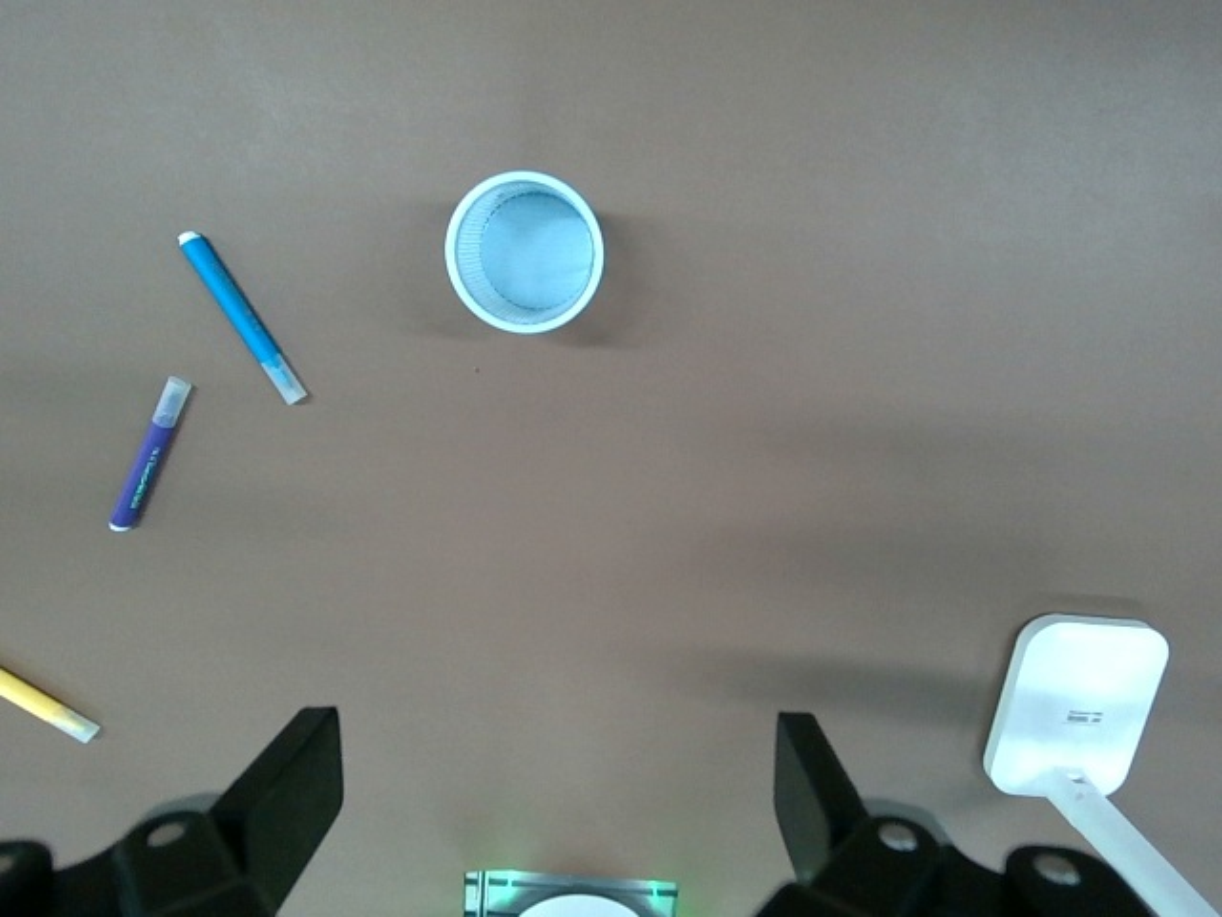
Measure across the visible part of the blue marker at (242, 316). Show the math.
Physical size ~ 13.5 cm
Endpoints: (185, 231), (299, 401)
Size in the image = sqrt((299 - 185)**2 + (401 - 231)**2) = 205 px
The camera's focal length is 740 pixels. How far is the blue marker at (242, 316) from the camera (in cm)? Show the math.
Depth = focal length * physical size / size in the image = 740 * 13.5 / 205 = 48.7 cm
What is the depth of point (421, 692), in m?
0.615
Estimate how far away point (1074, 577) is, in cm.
59.0
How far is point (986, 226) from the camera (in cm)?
51.2
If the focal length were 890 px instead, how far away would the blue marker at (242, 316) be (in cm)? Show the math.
Depth = focal length * physical size / size in the image = 890 * 13.5 / 205 = 58.6 cm
